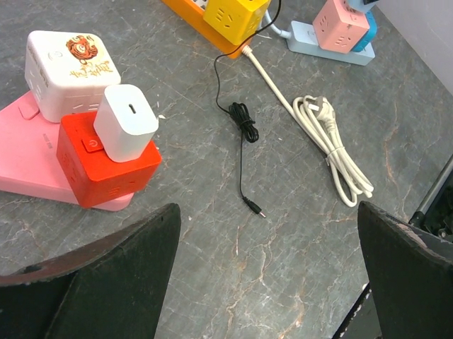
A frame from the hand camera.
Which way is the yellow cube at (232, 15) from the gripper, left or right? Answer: Left for the yellow cube at (232, 15).
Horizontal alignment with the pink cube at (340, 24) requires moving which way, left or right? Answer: Going by the photo, right.
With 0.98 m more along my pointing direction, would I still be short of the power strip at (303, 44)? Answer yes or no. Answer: no
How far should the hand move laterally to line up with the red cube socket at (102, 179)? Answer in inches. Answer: My estimate is 5 in left.
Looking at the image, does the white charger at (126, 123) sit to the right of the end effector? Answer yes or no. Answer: no
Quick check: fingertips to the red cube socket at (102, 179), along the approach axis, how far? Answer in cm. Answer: Close to 6 cm.
